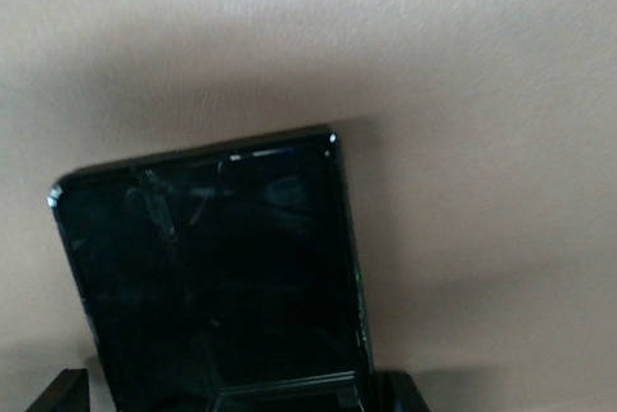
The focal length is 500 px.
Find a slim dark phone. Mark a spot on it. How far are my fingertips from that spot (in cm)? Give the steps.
Where the fingertips would meet: pixel (237, 383), depth ≈ 16.4 cm
Slim dark phone: pixel (226, 318), depth ≈ 12.4 cm
Ahead = object depth − fingertip depth = 12.4 − 16.4 = -4.0 cm
Right of the fingertips ≈ 0.0 cm
Down from the fingertips ≈ -3.1 cm
Total distance = √(ahead² + right² + down²) = √((-4.0)² + 0.0² + (-3.1)²) = 5.1 cm
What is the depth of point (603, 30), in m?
0.11
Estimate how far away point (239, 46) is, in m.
0.12
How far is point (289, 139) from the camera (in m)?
0.11
